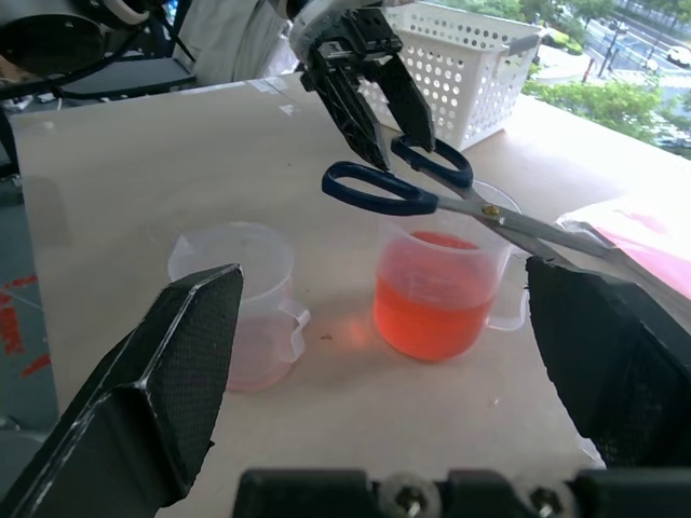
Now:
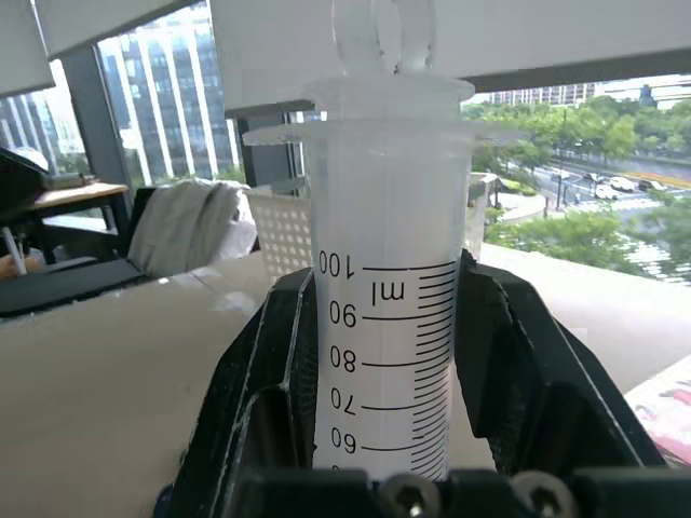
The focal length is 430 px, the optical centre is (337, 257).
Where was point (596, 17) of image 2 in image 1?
out of view
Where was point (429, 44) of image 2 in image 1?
out of view
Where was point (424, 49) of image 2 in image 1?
out of view
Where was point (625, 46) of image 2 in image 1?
out of view
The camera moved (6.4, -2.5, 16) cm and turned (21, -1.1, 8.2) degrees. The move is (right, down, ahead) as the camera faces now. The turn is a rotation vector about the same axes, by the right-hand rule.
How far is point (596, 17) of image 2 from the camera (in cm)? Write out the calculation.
Same point in image 1: out of view, so can't triangulate
Depth: about 39.9 cm
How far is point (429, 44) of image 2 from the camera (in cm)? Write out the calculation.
Same point in image 1: out of view, so can't triangulate
Depth: about 8.8 cm
